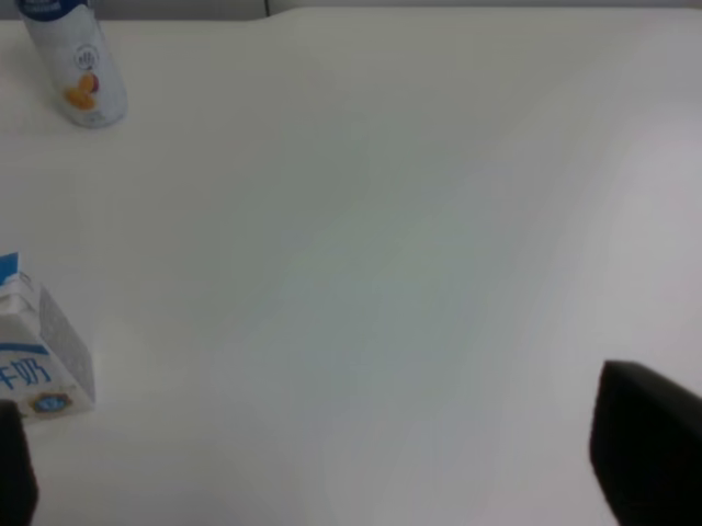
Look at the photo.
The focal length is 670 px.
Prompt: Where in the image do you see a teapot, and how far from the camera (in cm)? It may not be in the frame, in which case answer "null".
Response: null

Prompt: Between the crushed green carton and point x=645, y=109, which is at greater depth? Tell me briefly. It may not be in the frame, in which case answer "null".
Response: null

Prompt: Point to the blue-and-white milk carton. It may not be in the frame, in which case answer "null".
Response: x=33, y=355

